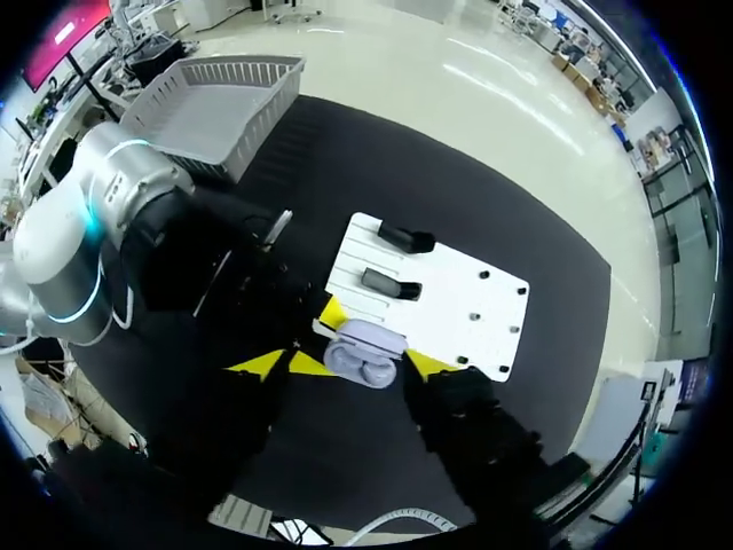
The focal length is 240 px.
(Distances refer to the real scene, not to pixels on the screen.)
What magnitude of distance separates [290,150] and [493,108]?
0.47m

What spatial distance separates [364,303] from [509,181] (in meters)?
0.34

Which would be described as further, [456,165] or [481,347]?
[456,165]

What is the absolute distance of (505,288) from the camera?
0.997 feet

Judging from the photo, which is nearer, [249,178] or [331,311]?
[331,311]

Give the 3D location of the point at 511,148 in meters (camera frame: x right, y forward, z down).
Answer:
(0.326, 0.375, -0.245)

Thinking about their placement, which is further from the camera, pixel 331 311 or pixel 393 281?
pixel 393 281

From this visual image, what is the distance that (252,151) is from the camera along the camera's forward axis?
0.30m

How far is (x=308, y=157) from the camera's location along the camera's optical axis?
0.32 metres

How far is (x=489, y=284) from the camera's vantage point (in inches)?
11.93

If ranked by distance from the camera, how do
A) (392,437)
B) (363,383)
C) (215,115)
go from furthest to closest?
1. (215,115)
2. (392,437)
3. (363,383)

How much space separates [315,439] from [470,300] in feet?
0.90

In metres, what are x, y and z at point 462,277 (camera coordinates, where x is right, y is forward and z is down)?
(0.146, 0.301, 0.014)

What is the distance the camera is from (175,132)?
0.32 metres

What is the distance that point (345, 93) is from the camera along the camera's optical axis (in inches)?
14.17

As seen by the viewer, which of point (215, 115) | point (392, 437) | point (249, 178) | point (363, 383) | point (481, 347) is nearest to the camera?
point (363, 383)

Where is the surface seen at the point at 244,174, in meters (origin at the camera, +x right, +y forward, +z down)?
(-0.156, 0.307, -0.134)

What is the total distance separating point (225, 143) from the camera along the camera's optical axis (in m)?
0.32

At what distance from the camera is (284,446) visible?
0.799 feet

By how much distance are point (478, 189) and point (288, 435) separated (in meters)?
0.45

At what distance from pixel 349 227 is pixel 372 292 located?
85 millimetres

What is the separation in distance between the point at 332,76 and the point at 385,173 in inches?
10.56

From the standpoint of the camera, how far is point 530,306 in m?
0.31
